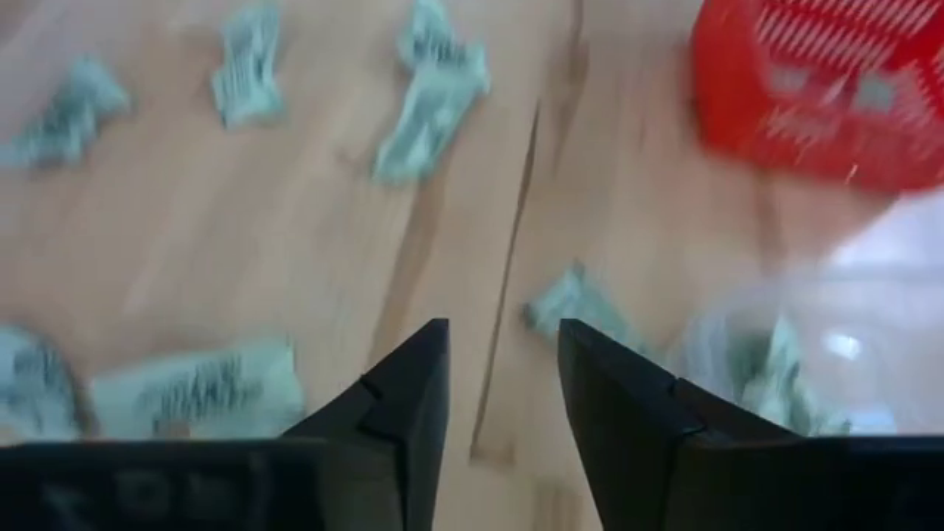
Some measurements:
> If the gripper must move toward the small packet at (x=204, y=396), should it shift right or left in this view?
left
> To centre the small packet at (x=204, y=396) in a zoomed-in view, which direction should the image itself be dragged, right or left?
right
